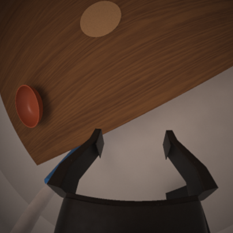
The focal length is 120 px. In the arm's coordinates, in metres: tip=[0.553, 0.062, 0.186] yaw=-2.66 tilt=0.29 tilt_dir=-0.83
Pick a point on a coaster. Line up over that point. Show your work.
Coaster: at (100, 19)
Where the gripper would land: (139, 108)
Gap right in the picture ~ -0.090 m
Gap up in the picture ~ 0.206 m
Picture right, in the arm's axes = (cos(yaw), sin(yaw)) = (cos(-2.66), sin(-2.66)) = (-0.886, -0.463)
Picture up, in the arm's axes = (-sin(yaw), cos(yaw)) = (0.463, -0.886)
Move = gap right * picture right + gap up * picture up = -0.090 * (-0.886, -0.463) + 0.206 * (0.463, -0.886) = (0.175, -0.141) m
Goal = tip + move = (0.553, 0.062) + (0.175, -0.141) = (0.728, -0.079) m
Distance to move = sqrt(0.175**2 + (-0.141)**2) = 0.225 m
Lined up before the move (within 0.02 m)? 0.225 >= 0.02, so no
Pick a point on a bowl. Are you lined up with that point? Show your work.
Bowl: at (29, 105)
Where the gripper would land: (139, 108)
Gap right in the picture ~ -0.346 m
Gap up in the picture ~ -0.003 m
Picture right, in the arm's axes = (cos(yaw), sin(yaw)) = (cos(-2.66), sin(-2.66)) = (-0.886, -0.463)
Picture up, in the arm's axes = (-sin(yaw), cos(yaw)) = (0.463, -0.886)
Move = gap right * picture right + gap up * picture up = -0.346 * (-0.886, -0.463) + (-0.003) * (0.463, -0.886) = (0.305, 0.163) m
Goal = tip + move = (0.553, 0.062) + (0.305, 0.163) = (0.858, 0.225) m
Distance to move = sqrt(0.305**2 + 0.163**2) = 0.346 m
Lined up (within 0.02 m)? 0.346 >= 0.02, so no
